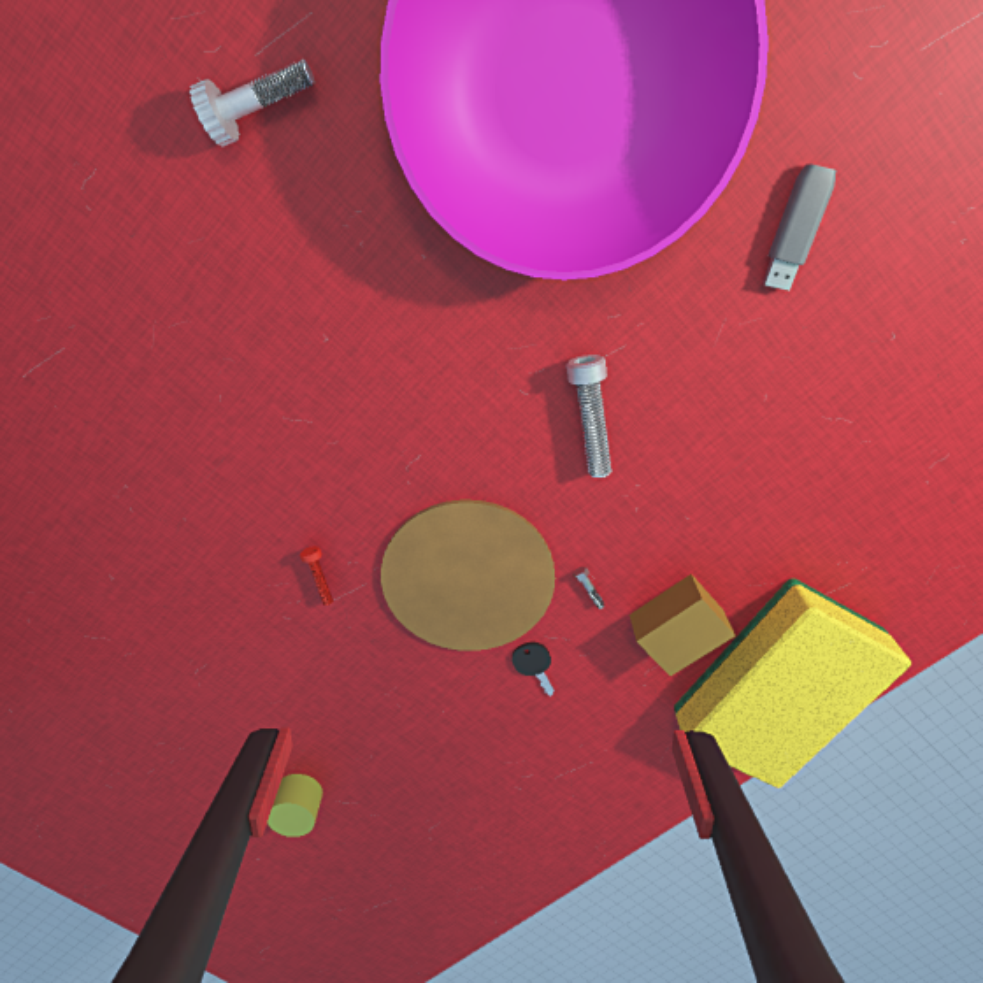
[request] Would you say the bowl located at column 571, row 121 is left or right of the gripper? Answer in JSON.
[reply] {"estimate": "right"}
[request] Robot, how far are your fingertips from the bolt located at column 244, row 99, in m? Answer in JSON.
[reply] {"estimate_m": 0.277}
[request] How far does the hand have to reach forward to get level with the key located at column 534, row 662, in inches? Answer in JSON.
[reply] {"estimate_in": 9.9}
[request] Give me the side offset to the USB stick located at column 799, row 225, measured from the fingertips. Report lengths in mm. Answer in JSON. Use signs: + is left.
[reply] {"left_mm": -137}
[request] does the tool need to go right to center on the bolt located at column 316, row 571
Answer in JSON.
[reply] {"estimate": false}
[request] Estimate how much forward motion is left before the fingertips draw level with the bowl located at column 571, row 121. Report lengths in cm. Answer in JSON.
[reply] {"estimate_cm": 24.4}
